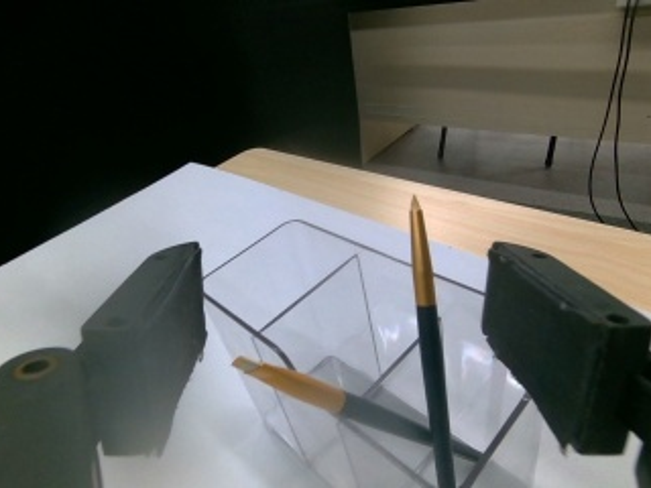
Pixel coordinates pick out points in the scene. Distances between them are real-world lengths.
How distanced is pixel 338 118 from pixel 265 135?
270 mm

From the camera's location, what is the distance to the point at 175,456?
9.24 inches

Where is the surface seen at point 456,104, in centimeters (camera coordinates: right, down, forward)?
(42.9, -45.9, 146.9)

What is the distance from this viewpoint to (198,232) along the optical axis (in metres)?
0.43

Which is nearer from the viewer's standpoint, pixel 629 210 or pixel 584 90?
pixel 584 90

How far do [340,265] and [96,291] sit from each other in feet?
0.94

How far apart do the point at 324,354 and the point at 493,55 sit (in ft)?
4.41

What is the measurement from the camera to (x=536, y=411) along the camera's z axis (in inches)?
5.56

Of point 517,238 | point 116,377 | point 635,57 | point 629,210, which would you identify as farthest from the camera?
point 629,210

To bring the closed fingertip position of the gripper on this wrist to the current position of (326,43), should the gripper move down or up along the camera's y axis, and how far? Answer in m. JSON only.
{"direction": "up", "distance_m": 0.557}

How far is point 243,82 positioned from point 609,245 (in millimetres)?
933

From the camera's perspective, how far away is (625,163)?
1.52 metres

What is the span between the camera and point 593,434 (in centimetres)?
7.1

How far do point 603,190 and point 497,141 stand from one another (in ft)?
1.69

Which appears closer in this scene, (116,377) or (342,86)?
(116,377)

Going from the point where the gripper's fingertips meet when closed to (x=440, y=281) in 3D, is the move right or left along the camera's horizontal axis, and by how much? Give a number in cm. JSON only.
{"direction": "right", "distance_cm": 3.7}

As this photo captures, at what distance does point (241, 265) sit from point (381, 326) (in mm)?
72

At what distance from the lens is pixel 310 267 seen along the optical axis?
222 millimetres

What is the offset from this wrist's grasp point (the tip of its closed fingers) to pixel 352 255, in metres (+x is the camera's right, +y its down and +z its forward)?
(0.008, -0.001, 0.081)

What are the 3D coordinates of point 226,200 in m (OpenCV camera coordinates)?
(-0.107, -0.047, 0.474)

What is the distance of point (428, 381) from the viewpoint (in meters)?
0.16

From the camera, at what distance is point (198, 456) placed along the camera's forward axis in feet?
0.76

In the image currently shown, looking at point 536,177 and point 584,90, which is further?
point 536,177

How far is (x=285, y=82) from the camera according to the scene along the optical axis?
3.817 feet

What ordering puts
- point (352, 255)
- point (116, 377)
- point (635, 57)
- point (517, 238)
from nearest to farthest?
point (116, 377)
point (352, 255)
point (517, 238)
point (635, 57)

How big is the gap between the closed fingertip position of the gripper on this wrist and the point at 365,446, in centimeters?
5.9

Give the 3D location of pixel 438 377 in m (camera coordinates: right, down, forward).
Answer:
(0.040, 0.048, 0.161)
